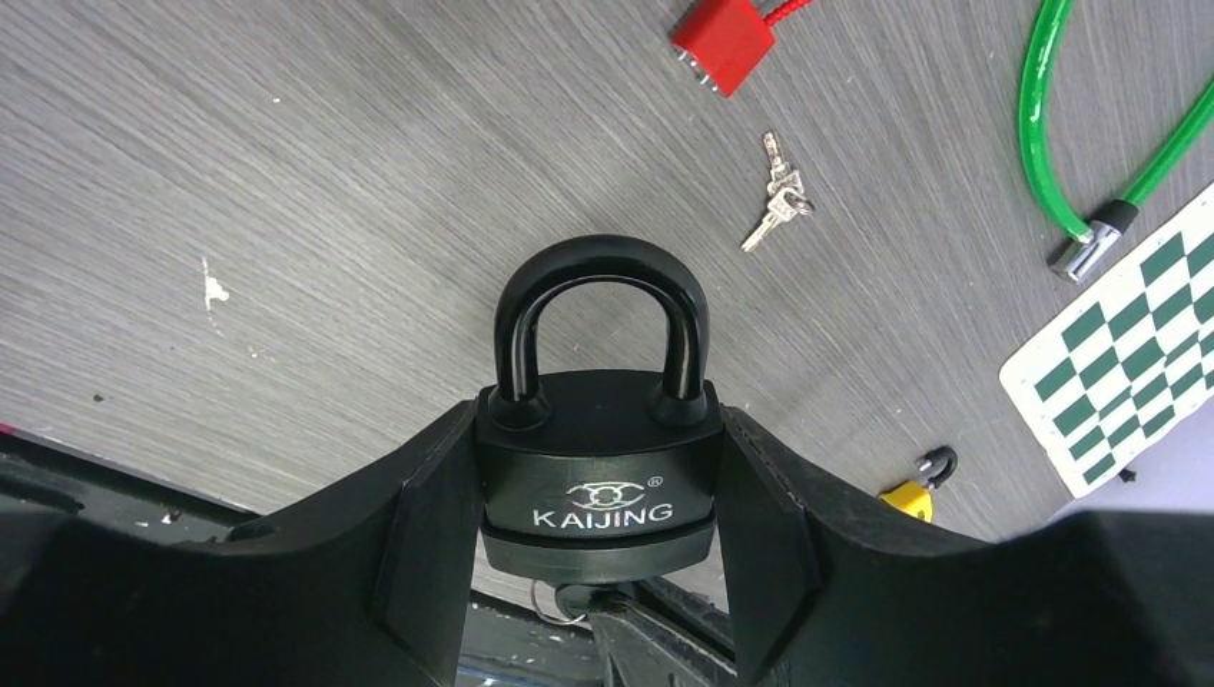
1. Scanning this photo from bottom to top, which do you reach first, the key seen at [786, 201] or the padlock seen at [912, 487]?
the padlock
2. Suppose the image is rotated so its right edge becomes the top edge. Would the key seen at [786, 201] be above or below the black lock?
above
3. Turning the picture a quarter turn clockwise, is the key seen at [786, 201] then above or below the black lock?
below
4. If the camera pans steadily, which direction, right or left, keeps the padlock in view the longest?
right
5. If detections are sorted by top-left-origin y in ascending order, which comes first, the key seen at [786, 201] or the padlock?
the key
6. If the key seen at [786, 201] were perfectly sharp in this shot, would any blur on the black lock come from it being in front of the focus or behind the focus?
in front of the focus
